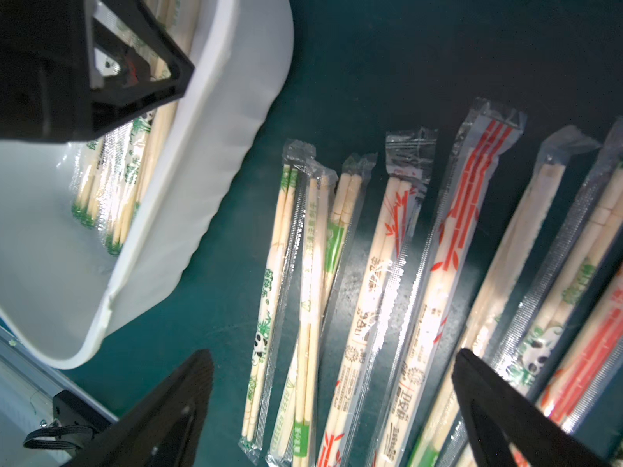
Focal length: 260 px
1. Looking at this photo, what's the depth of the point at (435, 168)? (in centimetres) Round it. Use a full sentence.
The point at (435, 168) appears at a camera distance of 12 centimetres.
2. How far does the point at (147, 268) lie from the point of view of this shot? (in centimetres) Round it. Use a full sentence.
The camera depth at the point at (147, 268) is 15 centimetres.
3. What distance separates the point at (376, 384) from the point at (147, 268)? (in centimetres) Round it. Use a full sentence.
The segment joining the point at (376, 384) and the point at (147, 268) has a length of 14 centimetres.
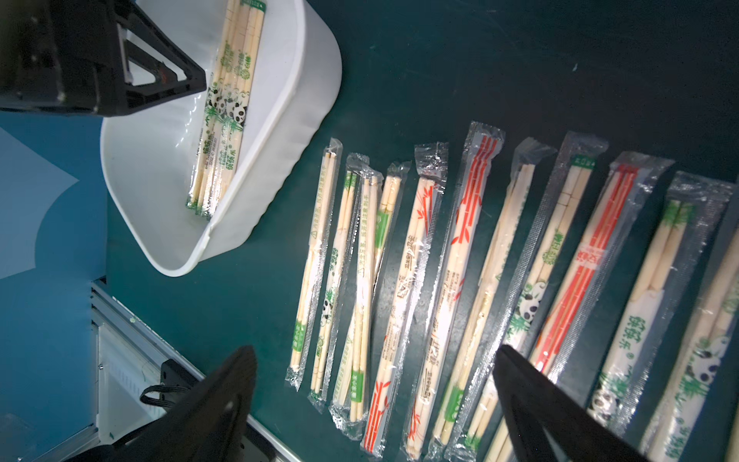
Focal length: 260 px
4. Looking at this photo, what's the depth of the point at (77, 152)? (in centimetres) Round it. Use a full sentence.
The point at (77, 152) appears at a camera distance of 35 centimetres.
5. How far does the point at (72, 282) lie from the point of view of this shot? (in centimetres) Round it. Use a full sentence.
The camera depth at the point at (72, 282) is 40 centimetres.
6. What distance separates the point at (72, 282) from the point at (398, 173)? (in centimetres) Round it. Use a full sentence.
The segment joining the point at (72, 282) and the point at (398, 173) has a length of 54 centimetres.
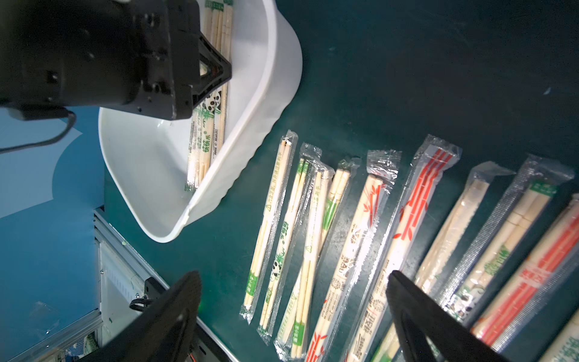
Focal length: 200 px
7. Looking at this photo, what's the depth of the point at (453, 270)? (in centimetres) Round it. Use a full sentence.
The point at (453, 270) appears at a camera distance of 14 centimetres.
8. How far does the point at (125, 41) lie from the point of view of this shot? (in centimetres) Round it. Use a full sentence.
The camera depth at the point at (125, 41) is 11 centimetres.
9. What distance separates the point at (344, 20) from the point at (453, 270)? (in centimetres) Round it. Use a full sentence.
The segment joining the point at (344, 20) and the point at (453, 270) has a length of 19 centimetres.
